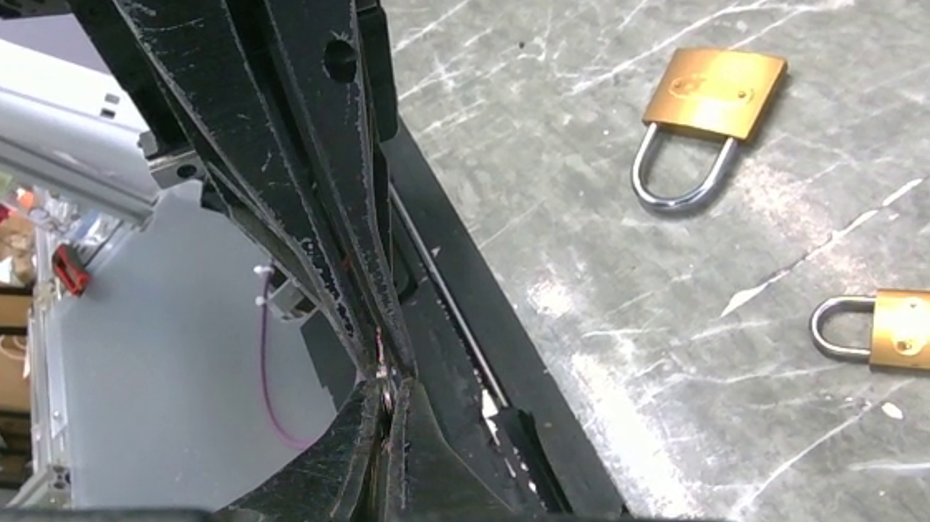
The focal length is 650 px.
Query: If the smaller brass padlock at (902, 325) were dragged vertically to the bottom of the photo, would the bottom-right quarter contain it?
Result: yes
Query: If someone said the smaller brass padlock at (902, 325) is to the right of the larger padlock at (713, 93) in this photo, would they be wrong?
Result: no
Query: Someone directly in front of the camera, looking back at it, wants to face the larger padlock at (713, 93). Should they turn right or left?
Result: left
